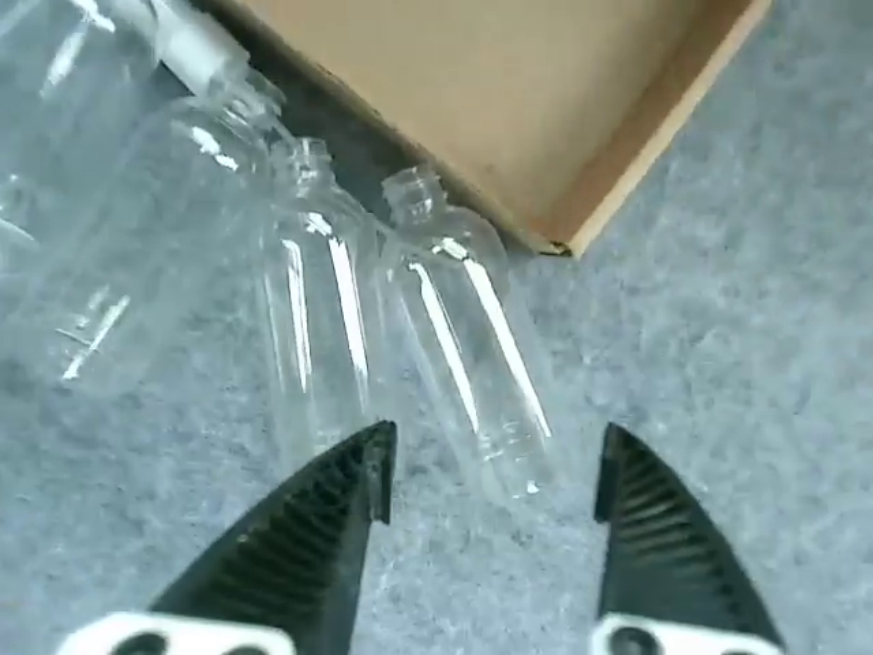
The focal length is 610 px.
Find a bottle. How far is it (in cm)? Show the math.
Pixel: (319, 283)
Edge pixels: (263, 309), (380, 294)
Size in the image = sqrt((380 - 263)^2 + (309 - 294)^2) = 118 px
Actual size ≈ 4.2 cm
Distance = focal length * actual size / size in the image = 610 * 4.2 / 118 = 21.7 cm
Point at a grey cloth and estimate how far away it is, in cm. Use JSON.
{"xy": [707, 328], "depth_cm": 23.6}
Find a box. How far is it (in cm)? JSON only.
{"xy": [543, 105], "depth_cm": 22.0}
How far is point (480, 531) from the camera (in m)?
0.233
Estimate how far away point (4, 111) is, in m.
0.202
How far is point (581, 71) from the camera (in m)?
0.221
